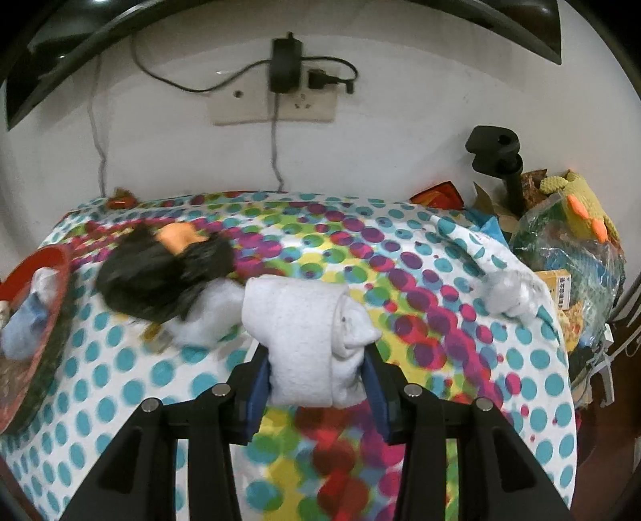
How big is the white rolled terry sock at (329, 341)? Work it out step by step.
Actual size: about 5.2 cm
Endpoints: (257, 341), (375, 341)
Apparent size = 375 - 257 = 118 px
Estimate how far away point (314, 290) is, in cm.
10.6
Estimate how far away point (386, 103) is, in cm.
25.9
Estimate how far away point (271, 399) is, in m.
0.10
